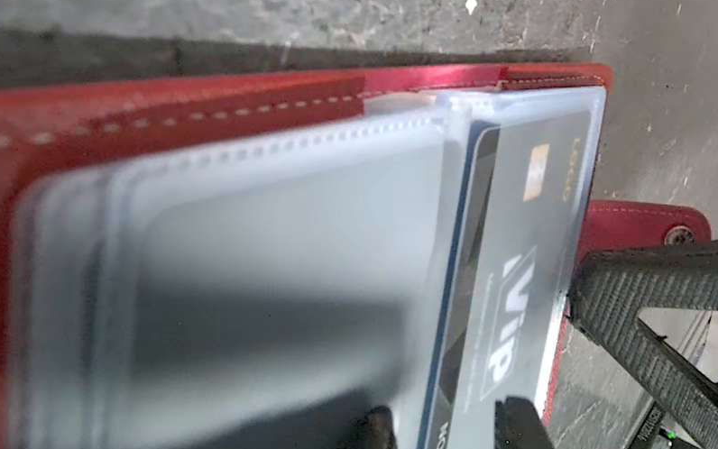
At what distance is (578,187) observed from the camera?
14.7cm

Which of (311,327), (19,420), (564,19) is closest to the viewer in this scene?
(19,420)

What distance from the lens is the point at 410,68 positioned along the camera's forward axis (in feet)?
0.315

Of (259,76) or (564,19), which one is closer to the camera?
(259,76)

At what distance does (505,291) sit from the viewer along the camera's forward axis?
129mm

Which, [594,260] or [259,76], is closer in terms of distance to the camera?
[259,76]

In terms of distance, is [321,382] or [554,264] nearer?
[321,382]

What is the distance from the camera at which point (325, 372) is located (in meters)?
0.089

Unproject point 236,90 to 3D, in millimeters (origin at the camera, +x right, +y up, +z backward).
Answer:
(-13, 15, -70)

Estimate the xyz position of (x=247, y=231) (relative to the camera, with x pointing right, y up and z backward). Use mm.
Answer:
(-12, 0, -70)

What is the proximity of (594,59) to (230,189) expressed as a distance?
0.132 meters

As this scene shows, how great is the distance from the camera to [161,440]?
0.231 feet

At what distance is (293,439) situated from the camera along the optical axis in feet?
0.288

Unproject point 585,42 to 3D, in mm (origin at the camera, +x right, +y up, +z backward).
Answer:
(62, 46, -153)

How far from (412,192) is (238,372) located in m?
0.033

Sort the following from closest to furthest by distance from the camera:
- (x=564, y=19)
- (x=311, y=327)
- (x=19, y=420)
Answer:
1. (x=19, y=420)
2. (x=311, y=327)
3. (x=564, y=19)

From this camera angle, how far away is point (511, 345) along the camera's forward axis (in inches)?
5.57

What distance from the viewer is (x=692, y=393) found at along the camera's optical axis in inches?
5.73

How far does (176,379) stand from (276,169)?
0.022 m

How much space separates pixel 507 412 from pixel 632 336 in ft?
0.232

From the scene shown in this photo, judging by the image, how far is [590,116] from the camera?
0.140 m

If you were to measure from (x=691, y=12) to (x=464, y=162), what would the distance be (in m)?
0.206
